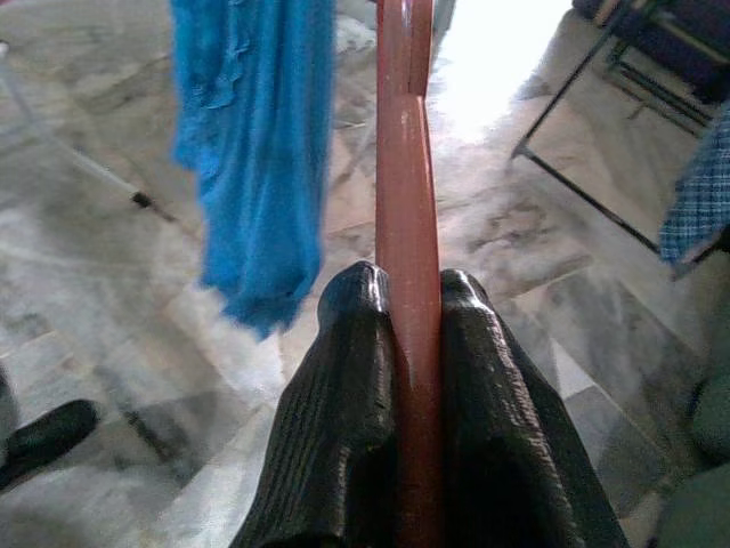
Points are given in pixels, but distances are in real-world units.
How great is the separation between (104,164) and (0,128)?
233 millimetres

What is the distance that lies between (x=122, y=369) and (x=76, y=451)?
0.142 metres

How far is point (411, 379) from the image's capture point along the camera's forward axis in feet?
0.228

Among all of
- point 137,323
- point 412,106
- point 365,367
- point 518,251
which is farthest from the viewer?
point 518,251

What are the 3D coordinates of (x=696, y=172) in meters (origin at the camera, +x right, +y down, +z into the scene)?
(0.511, -0.153, 0.709)

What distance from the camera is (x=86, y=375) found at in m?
0.799

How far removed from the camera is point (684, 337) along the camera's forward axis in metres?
1.074

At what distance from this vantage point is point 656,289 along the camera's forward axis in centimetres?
113.5

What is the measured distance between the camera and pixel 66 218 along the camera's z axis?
0.928 meters

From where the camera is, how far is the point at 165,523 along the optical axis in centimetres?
71.4

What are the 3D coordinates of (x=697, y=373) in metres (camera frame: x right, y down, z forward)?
(0.740, 0.226, 1.026)

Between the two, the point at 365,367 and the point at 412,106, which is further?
the point at 412,106

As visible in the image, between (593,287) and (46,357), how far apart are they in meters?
1.144

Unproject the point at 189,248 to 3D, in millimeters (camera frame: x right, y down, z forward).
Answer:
(-361, -49, 950)

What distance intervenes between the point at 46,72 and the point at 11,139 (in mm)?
212

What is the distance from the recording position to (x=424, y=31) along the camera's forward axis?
0.094 metres

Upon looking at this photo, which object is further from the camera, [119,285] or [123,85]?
[123,85]

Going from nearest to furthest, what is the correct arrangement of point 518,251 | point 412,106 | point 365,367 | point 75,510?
point 365,367 → point 412,106 → point 75,510 → point 518,251

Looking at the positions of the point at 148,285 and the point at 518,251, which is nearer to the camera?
the point at 148,285

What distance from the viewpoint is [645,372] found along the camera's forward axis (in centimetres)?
99.9

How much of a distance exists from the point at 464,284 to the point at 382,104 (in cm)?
4.1

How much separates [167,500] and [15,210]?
0.644m

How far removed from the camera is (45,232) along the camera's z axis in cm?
90.6
